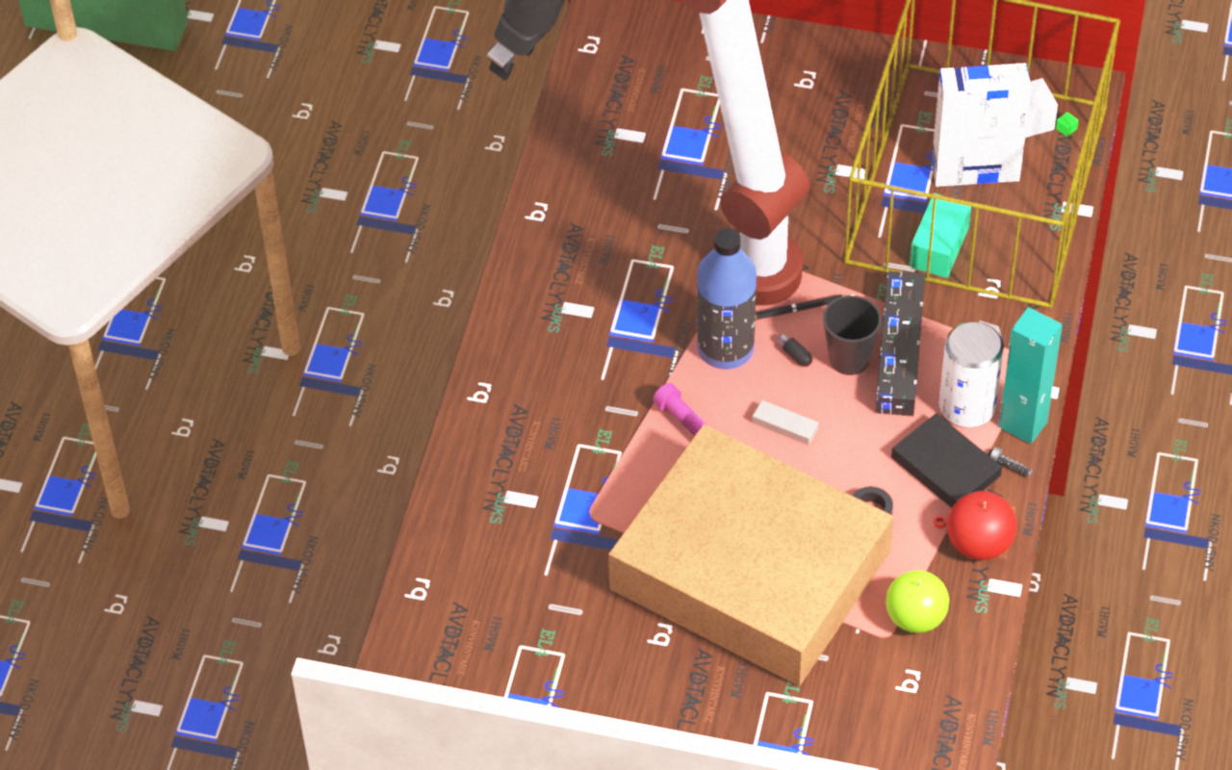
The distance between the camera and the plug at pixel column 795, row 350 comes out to 12.6 ft.
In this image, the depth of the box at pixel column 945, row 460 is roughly 12.2 ft.
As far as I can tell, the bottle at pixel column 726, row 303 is 12.2 ft from the camera.
